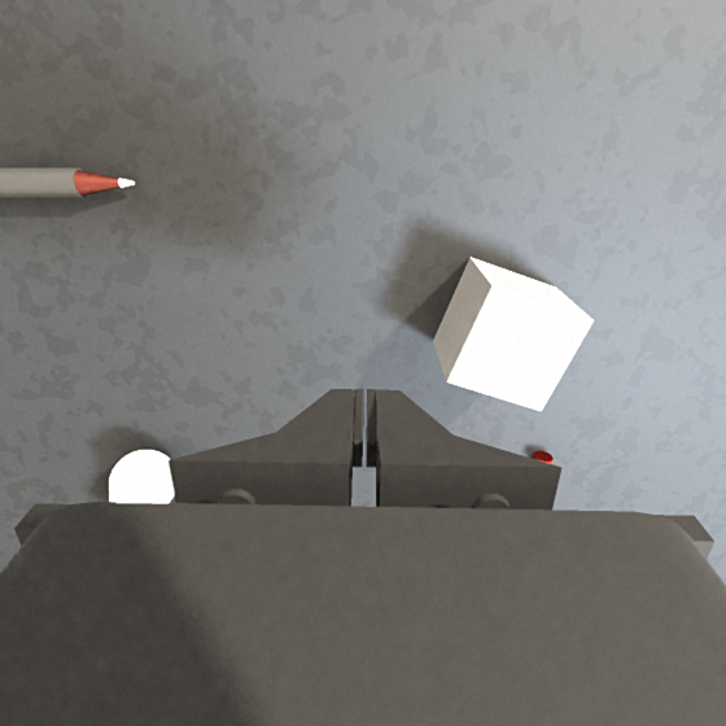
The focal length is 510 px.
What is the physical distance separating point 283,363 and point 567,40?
4.98 inches

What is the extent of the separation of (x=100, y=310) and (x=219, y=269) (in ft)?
0.142

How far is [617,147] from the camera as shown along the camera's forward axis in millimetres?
150

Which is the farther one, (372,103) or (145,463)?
(145,463)

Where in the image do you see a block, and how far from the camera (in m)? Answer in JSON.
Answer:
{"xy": [508, 335], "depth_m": 0.142}

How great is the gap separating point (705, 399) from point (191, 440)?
0.623 ft

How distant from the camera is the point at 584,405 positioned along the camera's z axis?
188mm

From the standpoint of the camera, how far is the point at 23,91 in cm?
14.2

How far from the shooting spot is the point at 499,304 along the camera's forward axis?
138 millimetres

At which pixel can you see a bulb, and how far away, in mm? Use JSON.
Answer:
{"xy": [141, 479], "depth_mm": 176}

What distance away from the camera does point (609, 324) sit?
174 millimetres

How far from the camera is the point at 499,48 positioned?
13.9 centimetres

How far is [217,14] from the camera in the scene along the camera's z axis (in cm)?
13.5

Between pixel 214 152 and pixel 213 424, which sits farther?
pixel 213 424

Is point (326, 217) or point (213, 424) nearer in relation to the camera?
point (326, 217)

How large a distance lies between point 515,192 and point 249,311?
9.2cm

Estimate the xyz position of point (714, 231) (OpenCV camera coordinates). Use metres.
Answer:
(0.110, -0.041, 0.161)

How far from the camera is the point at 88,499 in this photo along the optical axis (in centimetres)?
20.4

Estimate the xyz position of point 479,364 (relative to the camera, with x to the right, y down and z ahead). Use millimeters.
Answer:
(33, 1, 146)
